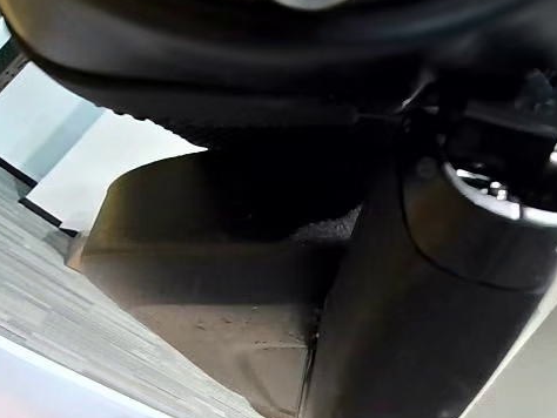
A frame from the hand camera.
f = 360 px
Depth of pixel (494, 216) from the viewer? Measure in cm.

6.0

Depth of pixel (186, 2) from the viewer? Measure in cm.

5.2

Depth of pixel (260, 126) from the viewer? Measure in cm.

7.2

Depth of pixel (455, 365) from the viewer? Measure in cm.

8.3

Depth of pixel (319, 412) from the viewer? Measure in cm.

11.1

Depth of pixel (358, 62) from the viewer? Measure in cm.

5.6

